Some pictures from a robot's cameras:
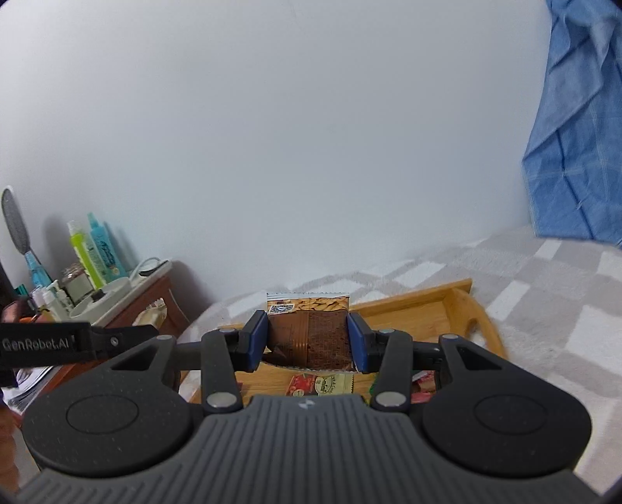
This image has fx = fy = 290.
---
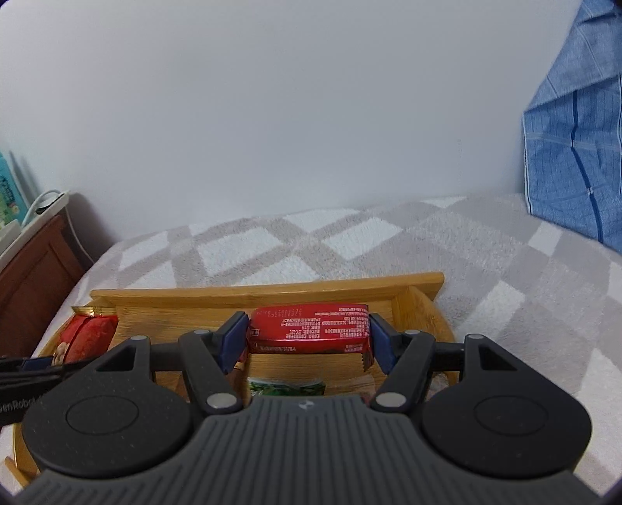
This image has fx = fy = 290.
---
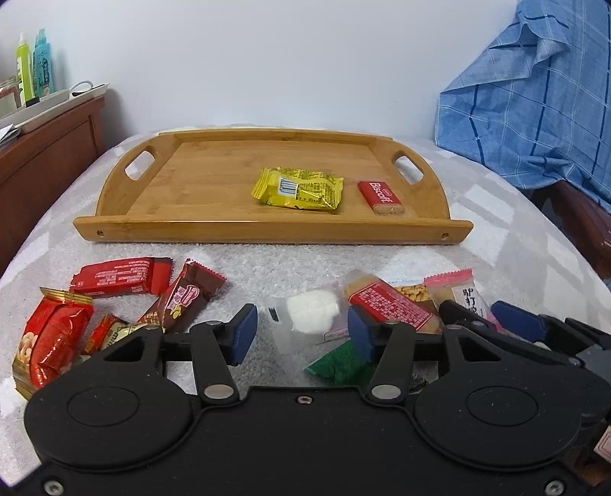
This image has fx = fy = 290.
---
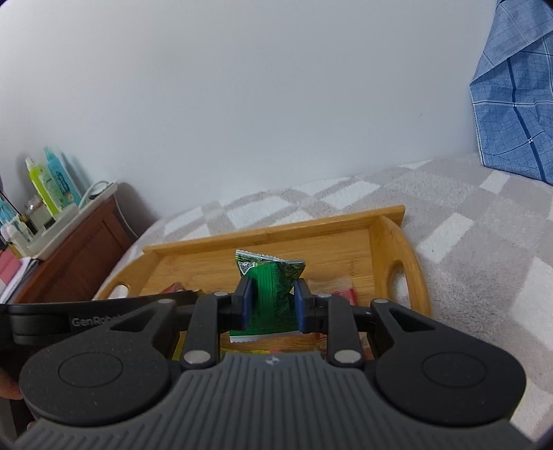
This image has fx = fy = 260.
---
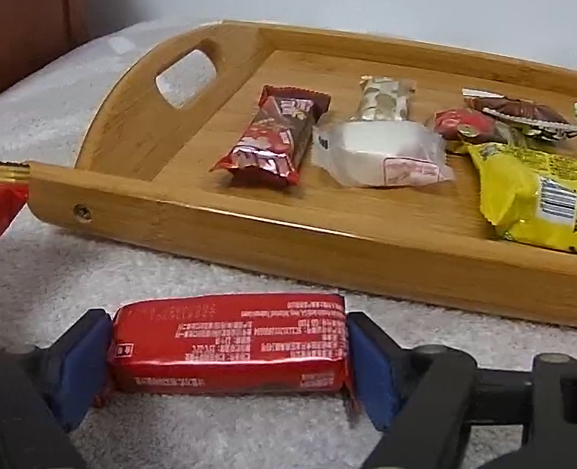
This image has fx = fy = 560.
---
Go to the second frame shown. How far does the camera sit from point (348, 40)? 296 mm
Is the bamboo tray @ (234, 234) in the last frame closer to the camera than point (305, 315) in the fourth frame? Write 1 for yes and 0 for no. 0
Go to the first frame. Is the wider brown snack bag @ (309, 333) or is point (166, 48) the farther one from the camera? point (166, 48)
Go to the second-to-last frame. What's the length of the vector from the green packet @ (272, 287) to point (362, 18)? 436 mm
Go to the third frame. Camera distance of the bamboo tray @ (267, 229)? 229 mm
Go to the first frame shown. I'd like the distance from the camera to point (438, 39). 394 mm
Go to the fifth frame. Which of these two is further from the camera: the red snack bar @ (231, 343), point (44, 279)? point (44, 279)
